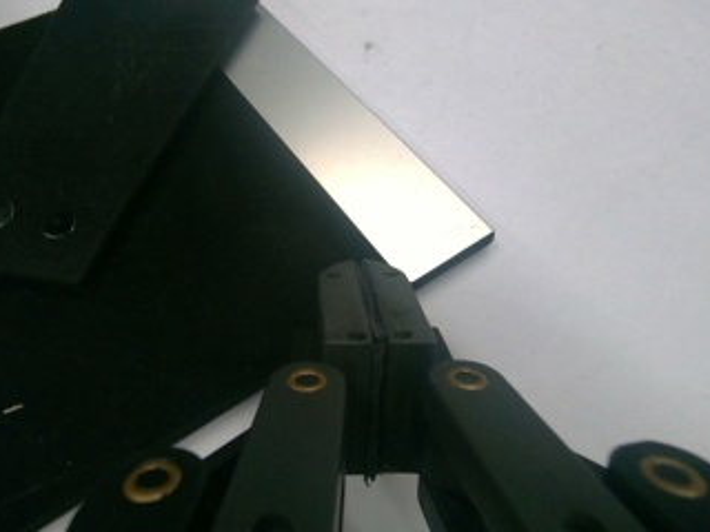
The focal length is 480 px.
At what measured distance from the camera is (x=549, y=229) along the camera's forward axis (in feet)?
0.430

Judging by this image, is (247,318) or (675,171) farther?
(675,171)

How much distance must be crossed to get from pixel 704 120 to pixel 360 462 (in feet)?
0.497

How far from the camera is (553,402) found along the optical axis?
4.25 inches

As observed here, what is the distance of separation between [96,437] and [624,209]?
0.454 feet

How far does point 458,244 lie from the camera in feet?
0.414

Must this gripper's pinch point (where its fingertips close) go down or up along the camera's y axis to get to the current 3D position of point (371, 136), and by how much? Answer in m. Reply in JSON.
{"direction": "up", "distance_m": 0.047}

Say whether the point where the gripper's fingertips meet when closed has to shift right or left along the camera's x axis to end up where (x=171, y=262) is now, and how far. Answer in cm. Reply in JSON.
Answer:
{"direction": "left", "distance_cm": 3.9}

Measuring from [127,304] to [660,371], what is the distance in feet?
0.386

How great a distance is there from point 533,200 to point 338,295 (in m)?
0.075

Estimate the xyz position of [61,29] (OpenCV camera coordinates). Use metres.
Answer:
(-0.100, -0.081, 0.155)

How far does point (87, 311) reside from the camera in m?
0.094

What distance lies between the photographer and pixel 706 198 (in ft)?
0.459

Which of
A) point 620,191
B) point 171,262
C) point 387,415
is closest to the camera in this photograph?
point 387,415

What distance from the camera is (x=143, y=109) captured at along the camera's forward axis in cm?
13.2

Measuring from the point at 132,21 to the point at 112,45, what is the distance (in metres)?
0.013

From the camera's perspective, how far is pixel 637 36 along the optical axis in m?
0.175

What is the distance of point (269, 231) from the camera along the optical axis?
10.9 cm

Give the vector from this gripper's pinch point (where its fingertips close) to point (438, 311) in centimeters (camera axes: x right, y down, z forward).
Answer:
(2.0, 0.2, 0.4)

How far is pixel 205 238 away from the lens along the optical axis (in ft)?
0.350

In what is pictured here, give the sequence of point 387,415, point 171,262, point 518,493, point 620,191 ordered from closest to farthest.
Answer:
point 518,493 → point 387,415 → point 171,262 → point 620,191

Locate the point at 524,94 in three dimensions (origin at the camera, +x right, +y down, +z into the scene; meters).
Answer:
(0.053, -0.054, 0.157)

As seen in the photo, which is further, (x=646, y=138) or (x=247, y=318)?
(x=646, y=138)

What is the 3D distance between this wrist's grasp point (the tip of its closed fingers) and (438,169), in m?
0.050

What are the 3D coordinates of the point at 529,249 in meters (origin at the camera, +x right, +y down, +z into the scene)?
(0.044, -0.004, 0.127)

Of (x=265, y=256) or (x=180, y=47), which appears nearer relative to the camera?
(x=265, y=256)

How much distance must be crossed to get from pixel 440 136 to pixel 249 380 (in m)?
0.094
